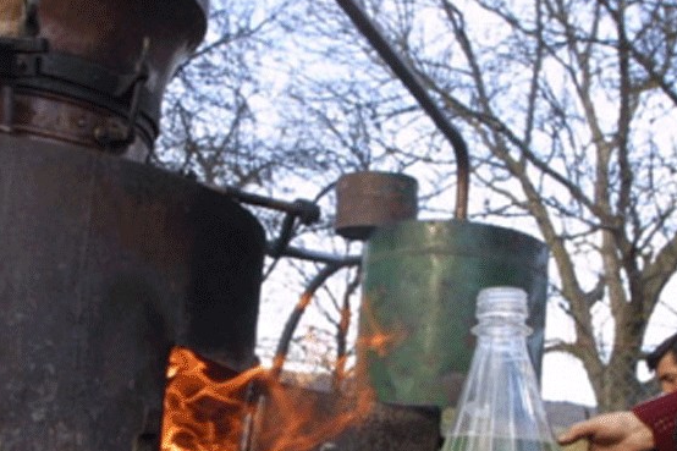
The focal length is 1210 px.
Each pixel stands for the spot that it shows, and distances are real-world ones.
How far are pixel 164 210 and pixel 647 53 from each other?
10.6m

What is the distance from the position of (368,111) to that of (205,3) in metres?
12.6

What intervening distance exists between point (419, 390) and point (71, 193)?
3.41m

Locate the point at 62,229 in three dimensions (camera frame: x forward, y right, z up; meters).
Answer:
(3.61, -0.83, -0.01)

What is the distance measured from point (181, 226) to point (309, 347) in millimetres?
2512

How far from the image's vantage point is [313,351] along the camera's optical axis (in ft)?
20.7

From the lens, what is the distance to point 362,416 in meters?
4.03

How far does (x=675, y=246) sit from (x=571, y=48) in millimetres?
2814

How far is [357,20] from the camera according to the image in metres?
5.82

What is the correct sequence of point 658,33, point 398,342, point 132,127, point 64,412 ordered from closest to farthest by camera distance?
point 64,412 < point 132,127 < point 398,342 < point 658,33

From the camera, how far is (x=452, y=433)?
207 cm

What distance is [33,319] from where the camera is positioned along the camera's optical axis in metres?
3.53

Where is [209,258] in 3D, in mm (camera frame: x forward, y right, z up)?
(4053, -432, -110)

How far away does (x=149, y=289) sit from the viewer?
3.78m

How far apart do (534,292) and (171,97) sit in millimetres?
11080

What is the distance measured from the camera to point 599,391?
12.4 meters

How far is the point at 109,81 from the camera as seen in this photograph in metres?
4.18

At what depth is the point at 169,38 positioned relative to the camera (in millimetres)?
4448

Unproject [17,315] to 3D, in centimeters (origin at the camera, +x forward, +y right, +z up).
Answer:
(350, -95, -26)

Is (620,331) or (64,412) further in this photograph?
(620,331)

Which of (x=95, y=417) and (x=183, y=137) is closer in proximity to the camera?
(x=95, y=417)

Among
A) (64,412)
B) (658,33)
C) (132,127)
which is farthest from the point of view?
(658,33)

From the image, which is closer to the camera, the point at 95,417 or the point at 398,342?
the point at 95,417
